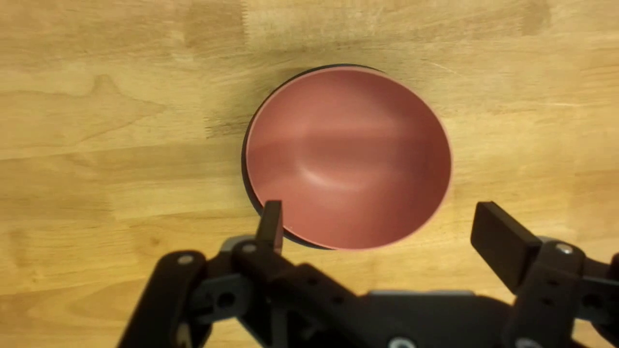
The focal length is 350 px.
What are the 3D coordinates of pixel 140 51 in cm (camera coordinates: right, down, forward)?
(-15.7, -11.5, 32.9)

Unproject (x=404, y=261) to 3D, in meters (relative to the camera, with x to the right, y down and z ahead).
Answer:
(0.115, 0.105, 0.436)

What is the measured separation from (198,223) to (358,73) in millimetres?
235

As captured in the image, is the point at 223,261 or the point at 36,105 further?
the point at 36,105

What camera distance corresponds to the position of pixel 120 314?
42.3 cm

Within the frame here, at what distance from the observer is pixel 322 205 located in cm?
36.5

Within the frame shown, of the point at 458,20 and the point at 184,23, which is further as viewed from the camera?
the point at 458,20

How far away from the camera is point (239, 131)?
36.2 centimetres

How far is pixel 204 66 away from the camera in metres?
0.34

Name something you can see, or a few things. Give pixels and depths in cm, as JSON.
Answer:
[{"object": "pink bowl", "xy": [348, 156], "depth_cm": 37.0}]

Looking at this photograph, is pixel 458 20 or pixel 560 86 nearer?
pixel 458 20

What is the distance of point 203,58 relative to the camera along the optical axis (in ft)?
1.10

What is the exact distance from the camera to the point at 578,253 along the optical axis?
113mm

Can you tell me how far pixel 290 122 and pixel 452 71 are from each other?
176 millimetres

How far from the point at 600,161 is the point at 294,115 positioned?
36.7 cm

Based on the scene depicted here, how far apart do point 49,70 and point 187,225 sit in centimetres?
19.5

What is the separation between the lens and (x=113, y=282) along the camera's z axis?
407mm

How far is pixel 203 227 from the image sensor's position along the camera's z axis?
39.5 cm
